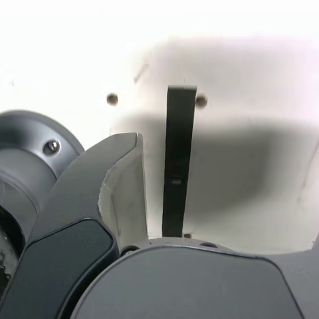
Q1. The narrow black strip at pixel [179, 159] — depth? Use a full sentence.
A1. Measured from the camera, the narrow black strip at pixel [179, 159] is 21.3 centimeters away.

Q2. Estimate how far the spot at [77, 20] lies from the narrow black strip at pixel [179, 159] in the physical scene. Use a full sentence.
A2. The actual distance between the narrow black strip at pixel [179, 159] and the spot at [77, 20] is close to 12.4 centimeters.

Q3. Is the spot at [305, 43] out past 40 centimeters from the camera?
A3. No.

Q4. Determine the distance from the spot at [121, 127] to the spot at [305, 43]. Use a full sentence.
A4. The spot at [121, 127] and the spot at [305, 43] sit about 13.3 centimeters from each other.

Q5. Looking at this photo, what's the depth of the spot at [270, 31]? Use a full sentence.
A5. From where the picture was taken, the spot at [270, 31] is about 16.3 centimeters away.

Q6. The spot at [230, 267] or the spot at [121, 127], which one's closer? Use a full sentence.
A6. In the depth comparison of the spot at [121, 127] and the spot at [230, 267], the closer one is the spot at [230, 267].

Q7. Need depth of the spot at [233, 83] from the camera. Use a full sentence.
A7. In camera coordinates, the spot at [233, 83] has a depth of 17.9 centimeters.

